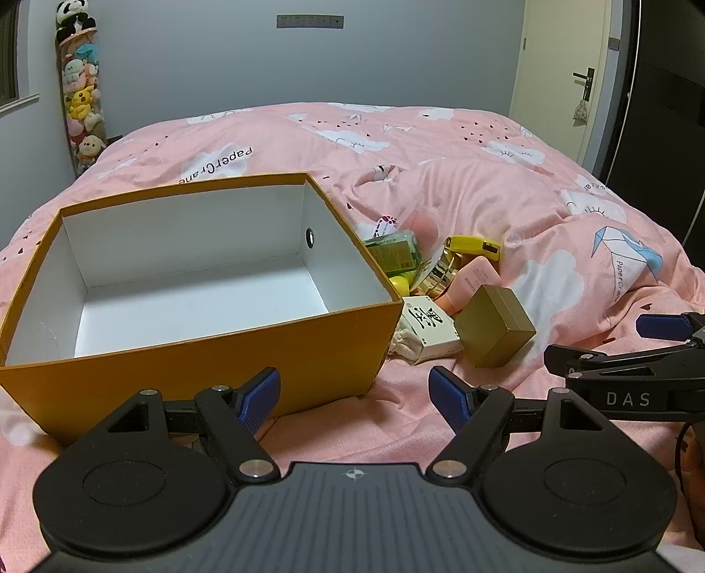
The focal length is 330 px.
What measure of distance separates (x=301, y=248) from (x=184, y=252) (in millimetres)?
184

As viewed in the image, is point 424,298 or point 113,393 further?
point 424,298

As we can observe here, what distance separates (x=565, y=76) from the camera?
157.9 cm

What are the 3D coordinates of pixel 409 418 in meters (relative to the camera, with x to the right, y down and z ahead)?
(0.064, 0.144, 0.356)

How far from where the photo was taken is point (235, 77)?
1.625 m

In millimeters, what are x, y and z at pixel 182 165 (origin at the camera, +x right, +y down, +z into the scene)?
(-422, -313, 693)

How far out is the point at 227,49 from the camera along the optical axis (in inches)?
58.40

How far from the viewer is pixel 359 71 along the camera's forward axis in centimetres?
182.6

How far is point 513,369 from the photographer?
14.83 inches

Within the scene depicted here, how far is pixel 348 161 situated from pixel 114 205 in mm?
622

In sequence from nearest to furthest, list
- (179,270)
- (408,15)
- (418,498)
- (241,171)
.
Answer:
(418,498) → (179,270) → (241,171) → (408,15)

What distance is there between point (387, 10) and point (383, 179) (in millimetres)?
1746

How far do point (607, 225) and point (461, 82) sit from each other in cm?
223.1

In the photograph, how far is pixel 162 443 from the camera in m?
0.061

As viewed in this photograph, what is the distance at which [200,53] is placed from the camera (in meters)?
1.437

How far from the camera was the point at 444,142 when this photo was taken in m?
1.084

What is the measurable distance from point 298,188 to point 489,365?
0.360 meters

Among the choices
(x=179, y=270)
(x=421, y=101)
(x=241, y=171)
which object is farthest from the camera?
(x=421, y=101)

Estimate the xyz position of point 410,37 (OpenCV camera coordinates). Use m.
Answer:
(0.384, -1.736, 1.725)

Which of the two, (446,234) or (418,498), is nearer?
(418,498)

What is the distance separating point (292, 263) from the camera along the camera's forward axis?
1.679 feet

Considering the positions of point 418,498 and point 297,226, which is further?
point 297,226

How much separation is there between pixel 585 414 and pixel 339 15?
7.568 feet
